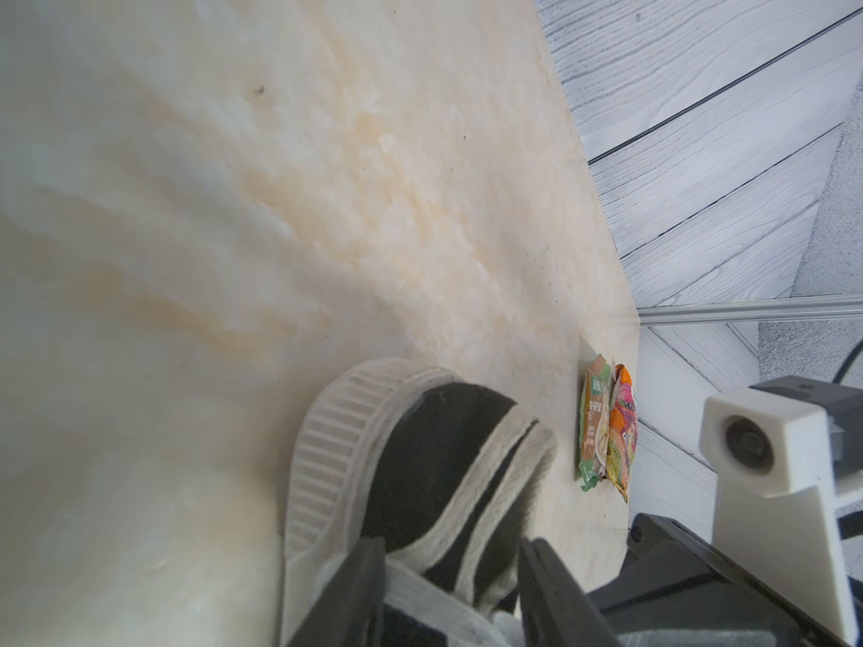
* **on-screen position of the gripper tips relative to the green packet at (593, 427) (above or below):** below
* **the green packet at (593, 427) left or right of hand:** right
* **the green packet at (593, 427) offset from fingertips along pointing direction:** 28.0 cm
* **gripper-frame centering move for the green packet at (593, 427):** 17.9 cm to the right and 19.1 cm down
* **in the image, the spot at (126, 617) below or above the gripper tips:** below
